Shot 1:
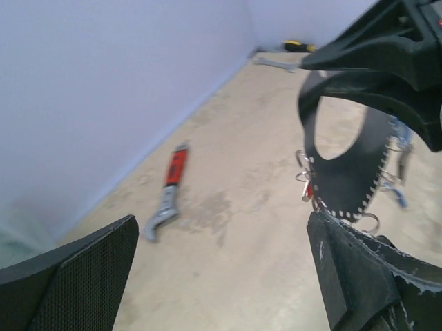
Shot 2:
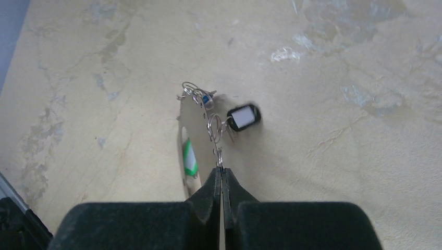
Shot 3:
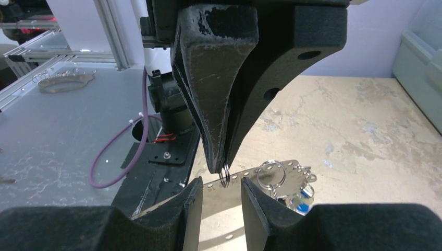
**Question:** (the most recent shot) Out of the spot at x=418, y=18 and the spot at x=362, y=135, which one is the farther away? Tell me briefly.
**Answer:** That would be the spot at x=418, y=18.

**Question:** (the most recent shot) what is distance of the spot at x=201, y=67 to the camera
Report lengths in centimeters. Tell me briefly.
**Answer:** It's about 7.7 centimetres away.

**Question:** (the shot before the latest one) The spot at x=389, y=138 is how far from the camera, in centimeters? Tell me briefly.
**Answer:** About 18.3 centimetres.

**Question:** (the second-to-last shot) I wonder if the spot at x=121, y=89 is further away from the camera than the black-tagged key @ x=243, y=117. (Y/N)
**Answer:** Y

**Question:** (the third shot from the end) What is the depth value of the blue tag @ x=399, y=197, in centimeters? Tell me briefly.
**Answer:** 40.1 centimetres, roughly.

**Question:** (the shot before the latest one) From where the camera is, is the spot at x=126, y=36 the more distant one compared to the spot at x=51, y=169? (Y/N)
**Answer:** N

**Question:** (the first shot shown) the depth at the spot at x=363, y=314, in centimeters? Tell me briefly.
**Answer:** Maybe 8.3 centimetres.

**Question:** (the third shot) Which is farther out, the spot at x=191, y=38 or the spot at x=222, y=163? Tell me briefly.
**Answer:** The spot at x=222, y=163.

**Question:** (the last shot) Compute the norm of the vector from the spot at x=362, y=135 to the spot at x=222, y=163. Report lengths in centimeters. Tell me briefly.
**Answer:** Roughly 42.4 centimetres.

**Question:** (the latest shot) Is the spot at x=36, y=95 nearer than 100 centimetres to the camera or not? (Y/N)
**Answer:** Y

